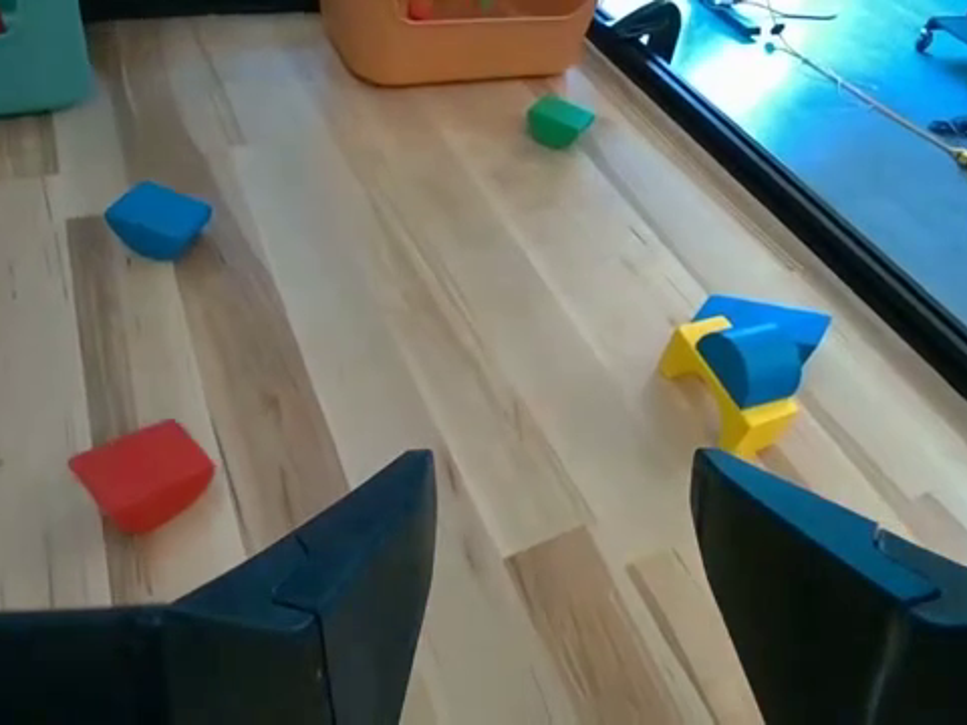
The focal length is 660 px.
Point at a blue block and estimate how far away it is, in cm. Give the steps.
Position in the image: (158, 218)
Opposite edges: (126, 194), (190, 243)
Size in the image = sqrt((190 - 126)**2 + (243 - 194)**2) = 81 px
Actual size ~ 4.0 cm
Depth = focal length * actual size / size in the image = 660 * 4.0 / 81 = 32.6 cm
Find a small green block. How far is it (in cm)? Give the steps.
Position in the image: (557, 123)
Opposite edges: (527, 109), (581, 133)
Size in the image = sqrt((581 - 527)**2 + (133 - 109)**2) = 59 px
Actual size ~ 3.9 cm
Depth = focal length * actual size / size in the image = 660 * 3.9 / 59 = 43.6 cm
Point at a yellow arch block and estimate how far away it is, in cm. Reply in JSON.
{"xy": [760, 427], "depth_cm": 28.4}
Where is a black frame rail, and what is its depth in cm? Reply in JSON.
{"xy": [800, 192], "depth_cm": 42.8}
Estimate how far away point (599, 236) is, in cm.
39.2
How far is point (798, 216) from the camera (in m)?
0.423
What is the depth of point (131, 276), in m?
0.313
